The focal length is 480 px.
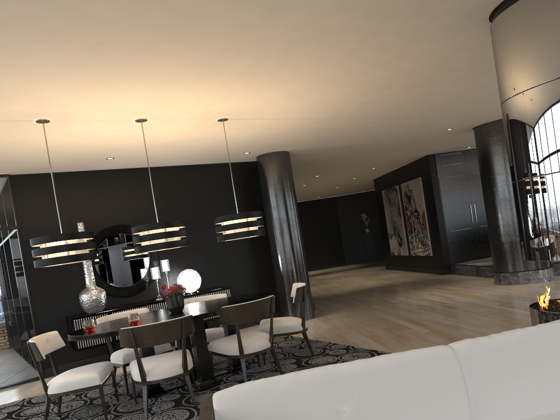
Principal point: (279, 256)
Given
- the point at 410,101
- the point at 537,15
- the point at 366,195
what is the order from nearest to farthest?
the point at 537,15 → the point at 410,101 → the point at 366,195

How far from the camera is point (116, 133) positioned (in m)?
5.18

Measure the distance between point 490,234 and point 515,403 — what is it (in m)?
7.07

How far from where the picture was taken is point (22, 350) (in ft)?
20.8

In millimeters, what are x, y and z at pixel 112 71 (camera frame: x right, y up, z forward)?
(-1225, 1355, 3538)

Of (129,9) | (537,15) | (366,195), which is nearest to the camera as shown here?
(129,9)

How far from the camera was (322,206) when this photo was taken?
18.9 meters

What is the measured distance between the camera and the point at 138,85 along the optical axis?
390 cm

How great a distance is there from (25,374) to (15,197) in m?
2.34

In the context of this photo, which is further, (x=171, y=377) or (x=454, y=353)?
(x=171, y=377)

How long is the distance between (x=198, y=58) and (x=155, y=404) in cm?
299

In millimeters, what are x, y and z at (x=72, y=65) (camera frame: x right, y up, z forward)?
(-1435, 1316, 3338)

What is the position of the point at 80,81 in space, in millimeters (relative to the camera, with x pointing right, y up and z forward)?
(-1502, 1314, 3636)

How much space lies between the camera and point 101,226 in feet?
22.7

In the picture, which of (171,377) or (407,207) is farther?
(407,207)

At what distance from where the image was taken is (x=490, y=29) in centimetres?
362

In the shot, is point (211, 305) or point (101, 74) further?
point (211, 305)

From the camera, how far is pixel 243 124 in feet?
18.6

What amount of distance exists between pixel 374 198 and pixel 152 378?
15739mm

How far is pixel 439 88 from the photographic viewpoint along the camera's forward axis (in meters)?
5.43

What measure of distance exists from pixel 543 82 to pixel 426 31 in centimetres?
100

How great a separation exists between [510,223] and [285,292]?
3.90 metres

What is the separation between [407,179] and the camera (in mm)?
12126
